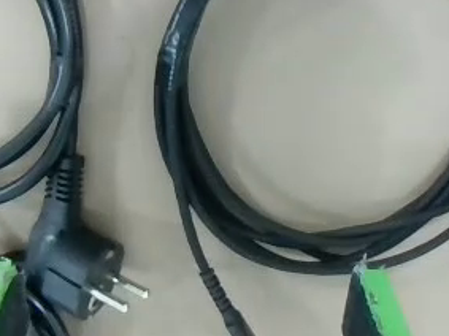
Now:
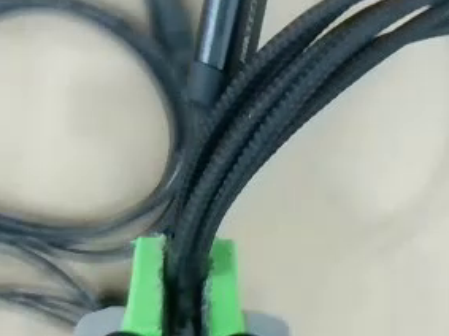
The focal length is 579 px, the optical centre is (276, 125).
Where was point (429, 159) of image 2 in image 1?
[385, 40]
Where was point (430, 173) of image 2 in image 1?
[389, 58]
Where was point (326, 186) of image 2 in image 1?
[256, 85]
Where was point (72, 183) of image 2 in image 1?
out of view
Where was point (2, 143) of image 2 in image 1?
out of view
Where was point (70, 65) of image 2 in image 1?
out of view
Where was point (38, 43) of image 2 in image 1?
out of view
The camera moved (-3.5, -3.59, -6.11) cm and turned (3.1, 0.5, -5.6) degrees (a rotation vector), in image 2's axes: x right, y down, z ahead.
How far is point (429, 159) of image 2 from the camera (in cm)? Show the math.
Match in image 1: (385, 40)
Lens distortion: small
Corrected for the turn = (385, 40) rotated by (-3.1, -0.5, 5.6) degrees = (385, 83)
Shift in y = 83 - 159 = -76 px
Pixels from centre = 83 - 125 = -42 px
Depth = (focal length · move down - pixels from centre · move ahead) / shift = (579 · (-3.59) - (-42) · (-6.11)) / (-76) = (-2078.61 - 256.62) / (-76) = -2335.23 / (-76) = 30.7 cm
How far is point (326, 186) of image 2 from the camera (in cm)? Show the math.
Match in image 1: (256, 85)
Lens distortion: small
Corrected for the turn = (256, 85) rotated by (-3.1, -0.5, 5.6) degrees = (253, 114)
Shift in x = 253 - 326 = -73 px
Pixels from centre = 253 - 276 = -23 px
Depth = (focal length · move right - pixels from centre · move ahead) / shift = (579 · (-3.5) - (-23) · (-6.11)) / (-73) = (-2026.5 - 140.53) / (-73) = -2167.03 / (-73) = 29.7 cm
